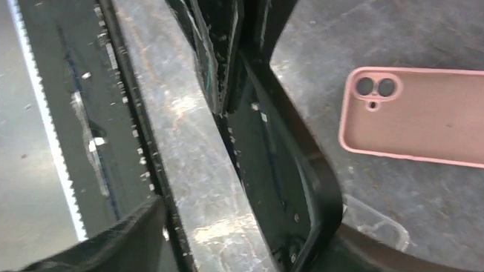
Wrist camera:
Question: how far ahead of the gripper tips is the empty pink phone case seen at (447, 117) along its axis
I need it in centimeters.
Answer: 11.9 centimeters

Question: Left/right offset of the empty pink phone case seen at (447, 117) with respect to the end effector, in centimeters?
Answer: Right: 18.3 centimeters

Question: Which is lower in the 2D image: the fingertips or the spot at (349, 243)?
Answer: The spot at (349, 243)

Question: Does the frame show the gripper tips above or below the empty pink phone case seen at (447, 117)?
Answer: Below

